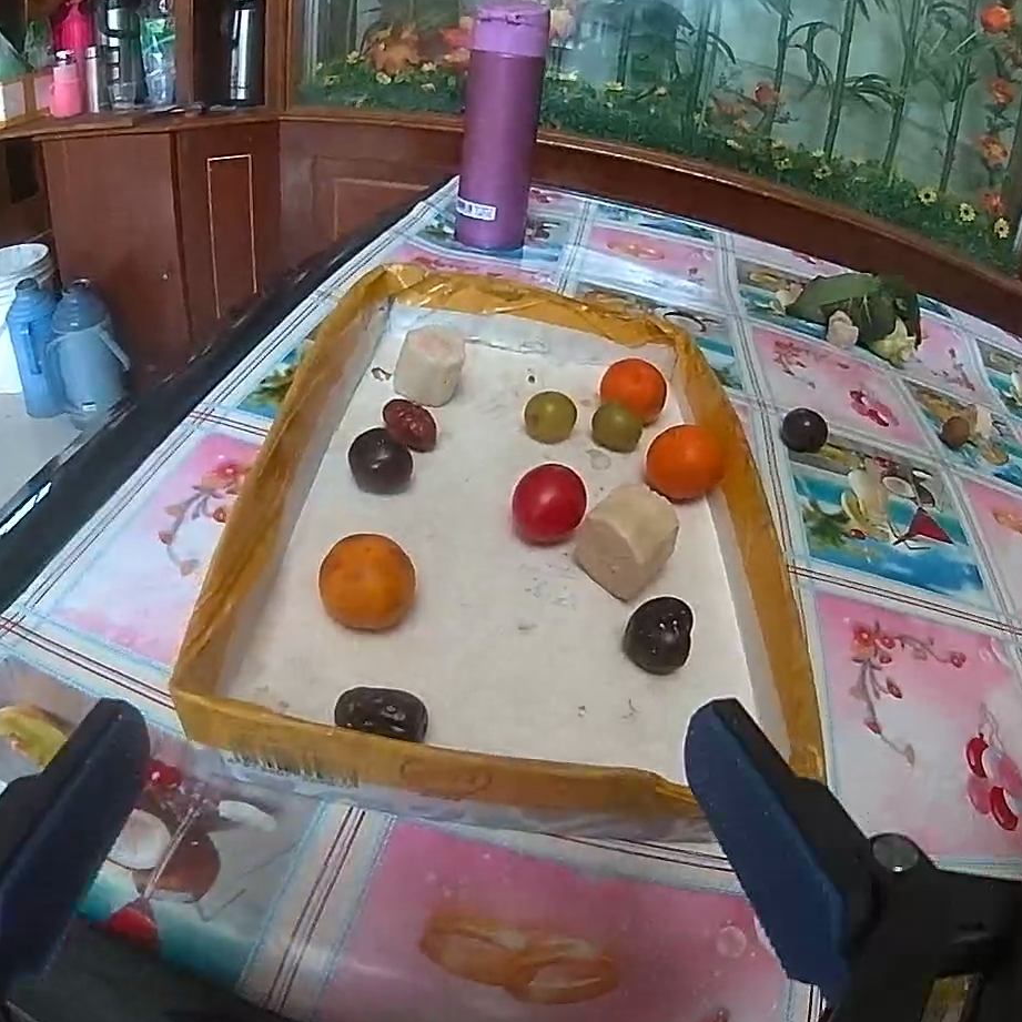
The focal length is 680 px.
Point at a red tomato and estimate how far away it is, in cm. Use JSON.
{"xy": [548, 503], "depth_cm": 25.8}
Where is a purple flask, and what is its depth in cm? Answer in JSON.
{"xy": [501, 125], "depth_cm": 48.4}
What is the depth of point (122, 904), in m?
0.15
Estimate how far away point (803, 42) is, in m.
0.98
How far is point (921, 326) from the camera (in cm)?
52.3
